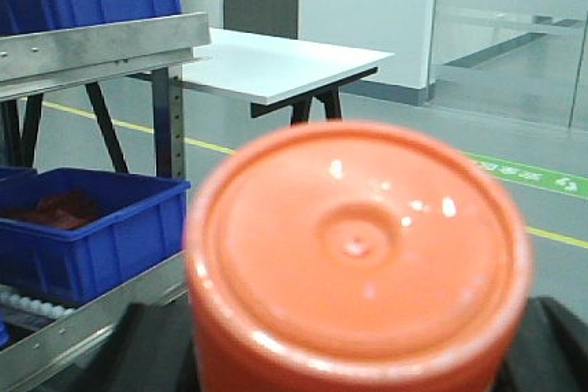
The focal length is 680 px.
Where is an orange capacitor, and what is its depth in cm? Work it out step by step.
Location: (361, 262)
Endpoints: (193, 317), (520, 317)
Size in the image = 520 − 193 = 327 px
Real size ≈ 3.9 cm
Depth = focal length × real size / size in the image = 680 × 3.9 / 327 = 8.1 cm
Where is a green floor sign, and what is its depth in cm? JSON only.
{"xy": [548, 177], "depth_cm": 312.5}
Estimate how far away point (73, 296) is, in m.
1.389
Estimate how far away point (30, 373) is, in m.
1.296
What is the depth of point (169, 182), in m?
1.585
